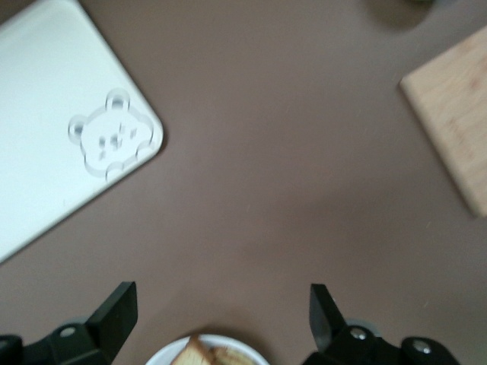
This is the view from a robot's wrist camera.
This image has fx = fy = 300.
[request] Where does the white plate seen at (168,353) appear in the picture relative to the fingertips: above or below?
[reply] below
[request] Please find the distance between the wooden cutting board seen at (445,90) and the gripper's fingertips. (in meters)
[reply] 0.447 m
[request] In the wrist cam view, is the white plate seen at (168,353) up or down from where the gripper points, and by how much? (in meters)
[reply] down by 0.220 m
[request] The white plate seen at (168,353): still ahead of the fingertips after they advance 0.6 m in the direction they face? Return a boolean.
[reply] false
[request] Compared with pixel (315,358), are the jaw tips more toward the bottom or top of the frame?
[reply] top
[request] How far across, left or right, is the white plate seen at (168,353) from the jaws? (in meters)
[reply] left by 0.100 m
